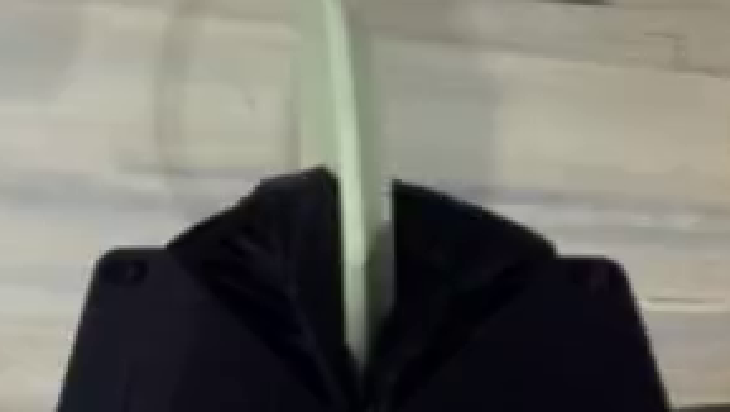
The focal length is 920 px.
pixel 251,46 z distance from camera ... 19 in
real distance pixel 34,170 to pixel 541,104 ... 11 in
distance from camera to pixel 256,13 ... 19 in
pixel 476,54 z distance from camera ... 20 in
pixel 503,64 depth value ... 21 in
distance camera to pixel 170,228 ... 20 in
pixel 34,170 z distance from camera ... 19 in
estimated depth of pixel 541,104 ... 21 in
